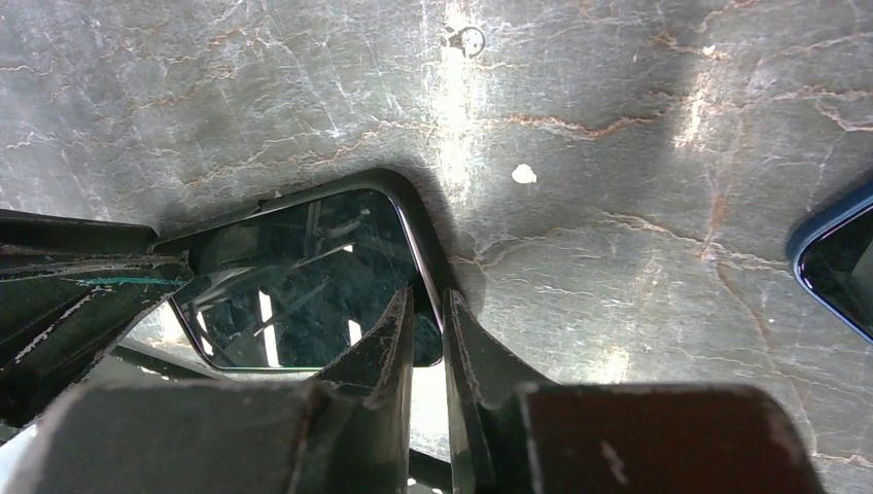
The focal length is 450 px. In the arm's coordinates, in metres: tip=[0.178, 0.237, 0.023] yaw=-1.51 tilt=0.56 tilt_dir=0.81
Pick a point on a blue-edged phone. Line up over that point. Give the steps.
Blue-edged phone: at (829, 249)
Going straight down, the gripper lands at: (444, 279)
Gap right in the image ~ 0.102 m
Gap up in the image ~ 0.035 m
Image right, in the arm's axes = (cos(yaw), sin(yaw)) = (cos(-1.51), sin(-1.51)) = (0.061, -0.998)
Image up, in the arm's axes = (-sin(yaw), cos(yaw)) = (0.998, 0.061)
Move = gap right * image right + gap up * image up = 0.102 * (0.061, -0.998) + 0.035 * (0.998, 0.061) = (0.041, -0.100) m
Target = tip + move = (0.178, 0.237) + (0.041, -0.100) = (0.219, 0.137) m
Length of the move = sqrt(0.041**2 + (-0.100)**2) = 0.108 m
Lined up before moving (within 0.02 m)? 0.108 >= 0.02, so no
